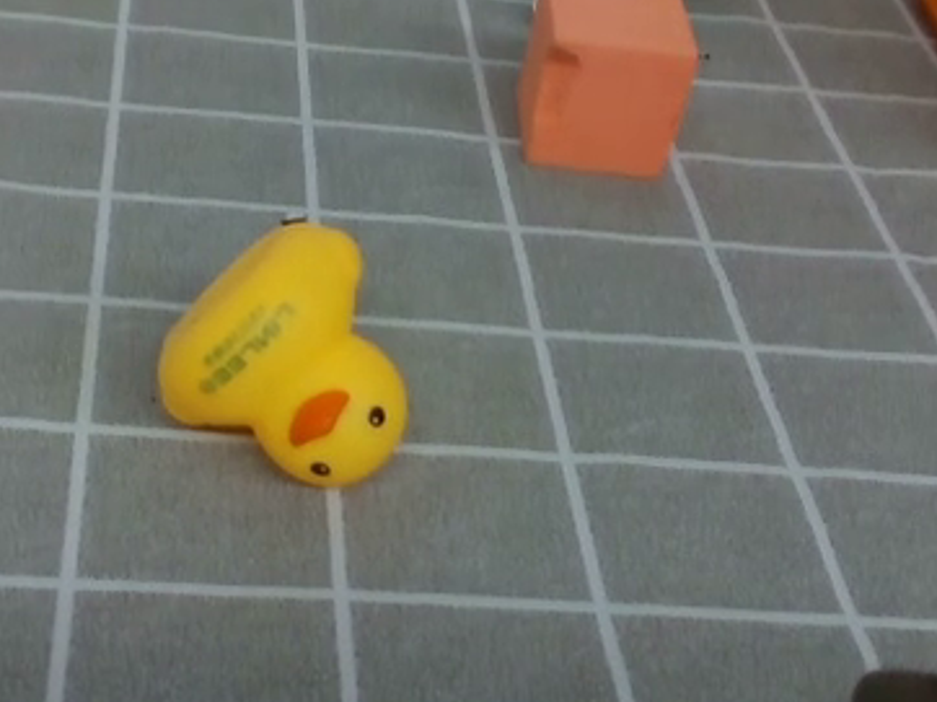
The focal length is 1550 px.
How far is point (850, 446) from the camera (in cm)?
33.7
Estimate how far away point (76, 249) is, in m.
0.36
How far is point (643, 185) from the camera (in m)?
0.41
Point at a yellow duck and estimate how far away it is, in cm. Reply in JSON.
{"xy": [267, 356], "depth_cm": 29.5}
